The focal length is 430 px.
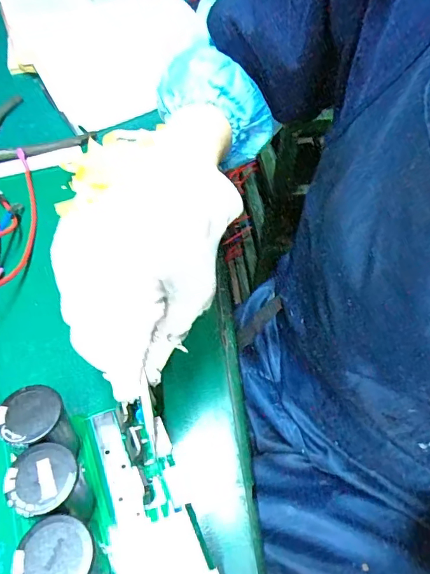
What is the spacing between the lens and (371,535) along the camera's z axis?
32.0cm

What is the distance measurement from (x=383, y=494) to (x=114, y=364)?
24.8cm

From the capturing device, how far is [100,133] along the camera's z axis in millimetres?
491

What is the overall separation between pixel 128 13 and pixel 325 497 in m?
0.645

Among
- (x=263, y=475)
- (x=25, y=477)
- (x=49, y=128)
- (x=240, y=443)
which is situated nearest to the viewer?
(x=25, y=477)

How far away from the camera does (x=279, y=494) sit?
34.6 centimetres

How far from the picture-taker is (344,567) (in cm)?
30.3

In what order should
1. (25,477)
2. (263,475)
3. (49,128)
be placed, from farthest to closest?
1. (49,128)
2. (263,475)
3. (25,477)

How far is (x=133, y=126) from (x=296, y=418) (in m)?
0.377

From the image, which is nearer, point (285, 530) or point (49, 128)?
point (285, 530)

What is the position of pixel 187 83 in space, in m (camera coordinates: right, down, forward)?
(-0.021, -0.150, 0.313)

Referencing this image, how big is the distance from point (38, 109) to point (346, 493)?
537 mm

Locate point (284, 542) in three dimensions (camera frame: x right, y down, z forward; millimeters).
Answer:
(50, 184, 308)

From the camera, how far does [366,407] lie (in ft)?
1.044

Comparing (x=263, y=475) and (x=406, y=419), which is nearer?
(x=406, y=419)

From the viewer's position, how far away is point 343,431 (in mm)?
352

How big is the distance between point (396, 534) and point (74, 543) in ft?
0.828

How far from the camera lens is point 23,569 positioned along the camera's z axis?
177mm

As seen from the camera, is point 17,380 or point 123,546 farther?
point 17,380

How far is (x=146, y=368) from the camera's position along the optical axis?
0.816 feet

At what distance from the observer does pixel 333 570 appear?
0.301 meters

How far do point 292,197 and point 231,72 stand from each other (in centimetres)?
33.9

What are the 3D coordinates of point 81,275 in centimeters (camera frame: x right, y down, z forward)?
(-8.0, -0.7, 25.0)
